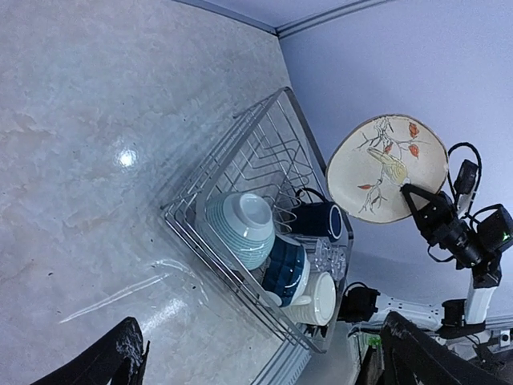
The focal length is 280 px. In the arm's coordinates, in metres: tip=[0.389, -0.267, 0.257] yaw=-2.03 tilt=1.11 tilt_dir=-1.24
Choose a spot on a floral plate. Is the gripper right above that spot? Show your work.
Floral plate: pixel (387, 167)
Spot straight below the gripper: (62, 280)
Offset right in the picture ≈ 0.348 m
Offset up in the picture ≈ 0.156 m
Picture right, in the arm's axes = (cos(yaw), sin(yaw)) = (cos(-2.03), sin(-2.03)) = (-0.443, -0.896)
Picture up, in the arm's axes = (-sin(yaw), cos(yaw)) = (0.896, -0.443)
Move = offset right × picture right + offset up × picture up = 0.348 × (-0.443, -0.896) + 0.156 × (0.896, -0.443) = (-0.014, -0.381) m
New position = tip + move = (0.389, -0.267) + (-0.014, -0.381) = (0.375, -0.648) m
Distance to move = √((-0.014)² + (-0.381)²) = 0.381 m
Lined up (within 0.02 m)? 0.381 ≥ 0.02, so no
